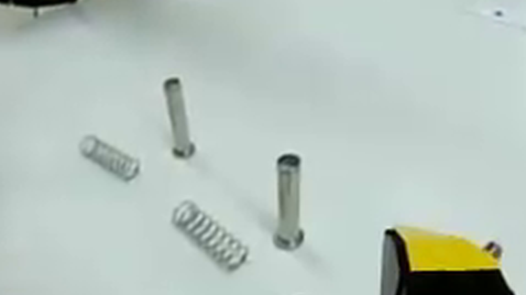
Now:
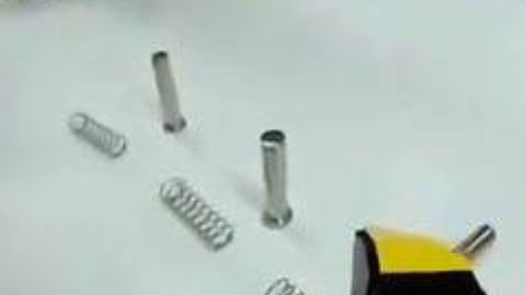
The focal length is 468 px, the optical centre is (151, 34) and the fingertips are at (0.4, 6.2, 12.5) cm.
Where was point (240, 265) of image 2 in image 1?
[254, 285]
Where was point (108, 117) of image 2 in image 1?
[120, 141]
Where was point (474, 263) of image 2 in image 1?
[499, 265]
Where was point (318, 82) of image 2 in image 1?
[319, 108]
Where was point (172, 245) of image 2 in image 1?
[185, 267]
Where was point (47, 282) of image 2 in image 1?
out of view
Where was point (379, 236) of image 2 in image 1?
[409, 235]
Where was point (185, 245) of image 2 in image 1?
[199, 267]
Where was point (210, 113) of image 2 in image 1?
[219, 138]
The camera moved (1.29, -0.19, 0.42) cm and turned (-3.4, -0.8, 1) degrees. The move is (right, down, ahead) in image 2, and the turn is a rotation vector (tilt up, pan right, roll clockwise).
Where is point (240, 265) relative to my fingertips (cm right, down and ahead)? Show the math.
Match in image 1: (254, 285)
Lens distortion: too large to triangulate
Depth by eye ≈ 20.9 cm
Right of the camera ≈ 4.4 cm
Down from the camera ≈ 11.5 cm
Offset = (right, down, depth) - fingertips = (4.4, 11.5, 20.9) - (0.4, 6.2, 12.5) = (4.0, 5.3, 8.4) cm
Between the fingers? no
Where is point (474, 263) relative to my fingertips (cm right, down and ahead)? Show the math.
Match in image 1: (499, 265)
Lens distortion: too large to triangulate
Depth by eye ≈ 16.5 cm
Right of the camera ≈ 15.6 cm
Down from the camera ≈ 11.1 cm
Offset = (right, down, depth) - fingertips = (15.6, 11.1, 16.5) - (0.4, 6.2, 12.5) = (15.2, 4.9, 4.0) cm
Between the fingers? no
